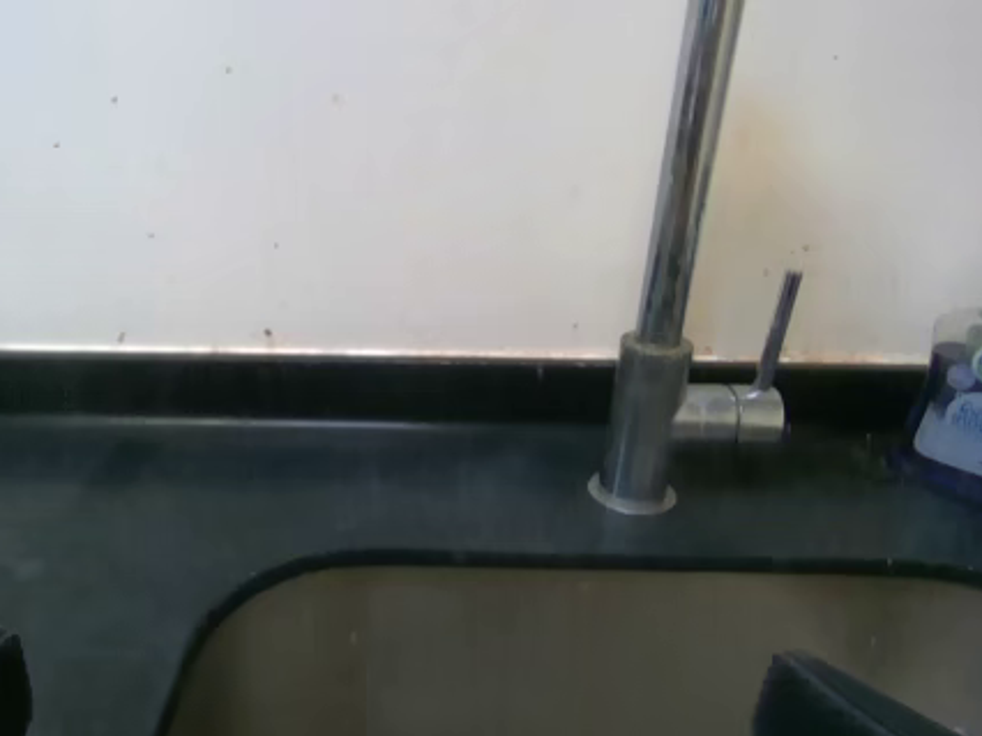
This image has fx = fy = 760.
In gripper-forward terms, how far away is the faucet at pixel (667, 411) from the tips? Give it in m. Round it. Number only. 0.29
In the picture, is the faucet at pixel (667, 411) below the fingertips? no
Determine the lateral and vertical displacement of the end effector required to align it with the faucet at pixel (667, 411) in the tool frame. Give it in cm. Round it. right by 14, down by 11
